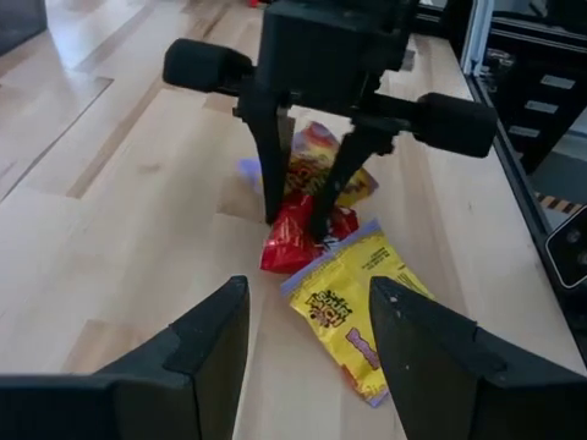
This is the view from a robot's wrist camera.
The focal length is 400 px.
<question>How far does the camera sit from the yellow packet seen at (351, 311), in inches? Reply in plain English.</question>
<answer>From where the picture was taken, the yellow packet seen at (351, 311) is about 8.3 in away.</answer>
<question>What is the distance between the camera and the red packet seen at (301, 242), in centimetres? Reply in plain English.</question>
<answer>Measured from the camera, the red packet seen at (301, 242) is 23.7 cm away.</answer>
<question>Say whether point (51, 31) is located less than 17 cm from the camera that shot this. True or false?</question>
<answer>False.</answer>
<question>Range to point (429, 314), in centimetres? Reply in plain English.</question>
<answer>Point (429, 314) is at a depth of 8.1 cm.</answer>
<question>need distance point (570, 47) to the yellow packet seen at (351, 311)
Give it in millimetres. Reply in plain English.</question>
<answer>The segment joining point (570, 47) and the yellow packet seen at (351, 311) has a length of 582 mm.</answer>
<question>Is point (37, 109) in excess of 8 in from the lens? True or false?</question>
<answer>True.</answer>
